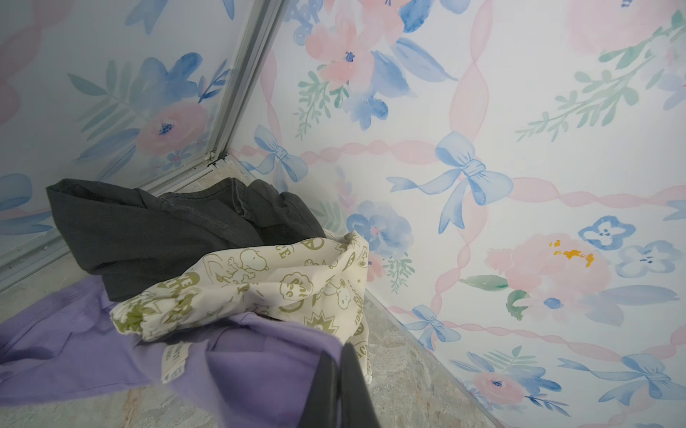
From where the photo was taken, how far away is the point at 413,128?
41.0 cm

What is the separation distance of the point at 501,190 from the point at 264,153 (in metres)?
0.48

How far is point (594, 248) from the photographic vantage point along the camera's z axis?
0.40 metres

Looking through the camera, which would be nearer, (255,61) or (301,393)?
(301,393)

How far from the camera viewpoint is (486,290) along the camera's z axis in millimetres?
526

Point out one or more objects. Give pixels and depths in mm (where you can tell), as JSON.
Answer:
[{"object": "dark grey cloth", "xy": [155, 229], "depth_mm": 298}, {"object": "corner post", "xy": [238, 93], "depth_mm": 472}, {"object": "white label", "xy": [176, 361]}]

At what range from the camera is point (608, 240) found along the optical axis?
0.39 metres

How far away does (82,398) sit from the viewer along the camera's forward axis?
282 millimetres

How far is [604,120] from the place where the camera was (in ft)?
1.04

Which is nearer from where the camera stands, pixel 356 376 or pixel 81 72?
pixel 356 376

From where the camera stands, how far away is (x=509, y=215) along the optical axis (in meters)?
0.43

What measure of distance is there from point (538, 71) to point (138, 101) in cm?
53.9

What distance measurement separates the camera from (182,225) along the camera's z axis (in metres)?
0.31

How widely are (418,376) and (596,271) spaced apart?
1.414ft

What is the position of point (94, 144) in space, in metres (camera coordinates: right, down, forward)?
(-0.325, -0.094, 0.320)

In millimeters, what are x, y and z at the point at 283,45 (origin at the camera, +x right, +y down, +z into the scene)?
(-94, -283, 417)

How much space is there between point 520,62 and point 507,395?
2.586 feet

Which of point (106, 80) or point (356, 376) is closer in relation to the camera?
point (356, 376)
